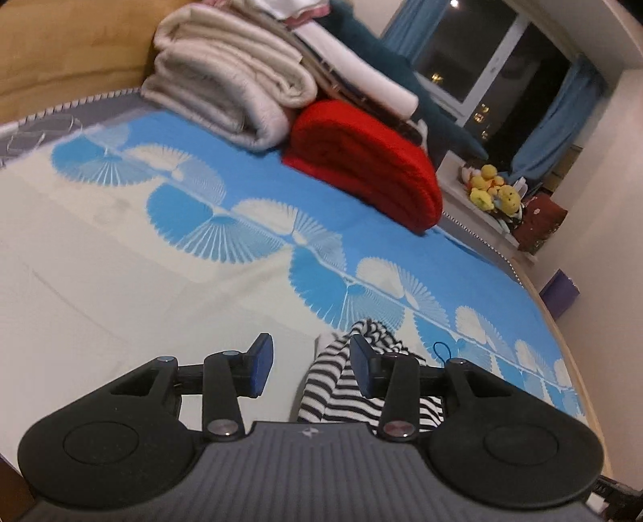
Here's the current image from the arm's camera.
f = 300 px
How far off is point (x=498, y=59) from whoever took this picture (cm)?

152.9

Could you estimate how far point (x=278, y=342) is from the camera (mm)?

402

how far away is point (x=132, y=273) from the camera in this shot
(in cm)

35.7

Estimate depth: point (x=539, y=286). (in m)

1.380

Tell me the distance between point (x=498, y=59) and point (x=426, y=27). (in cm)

68.2

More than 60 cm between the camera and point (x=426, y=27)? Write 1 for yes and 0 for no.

1

